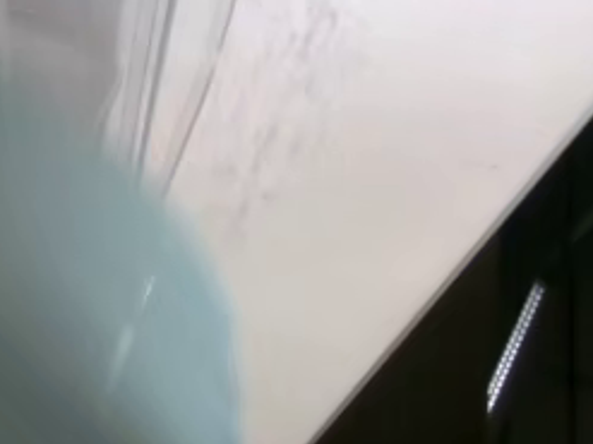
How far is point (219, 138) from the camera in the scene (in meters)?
0.673

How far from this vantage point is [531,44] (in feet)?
1.848

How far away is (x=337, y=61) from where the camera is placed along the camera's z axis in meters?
0.595

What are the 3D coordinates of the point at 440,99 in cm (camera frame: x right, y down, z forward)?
(10.7, -9.1, 60.9)

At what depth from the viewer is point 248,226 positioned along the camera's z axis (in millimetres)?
758

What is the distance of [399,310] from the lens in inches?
32.54

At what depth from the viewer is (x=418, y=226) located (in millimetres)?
723

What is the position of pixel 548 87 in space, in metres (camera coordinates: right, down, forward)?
(0.180, -0.096, 0.588)

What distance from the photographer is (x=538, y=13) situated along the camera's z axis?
1.783 ft

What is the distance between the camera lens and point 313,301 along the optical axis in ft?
2.751

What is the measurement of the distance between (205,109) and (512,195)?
0.268 meters

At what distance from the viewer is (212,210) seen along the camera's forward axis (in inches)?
29.40

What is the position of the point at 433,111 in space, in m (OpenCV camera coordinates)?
(0.103, -0.084, 0.619)
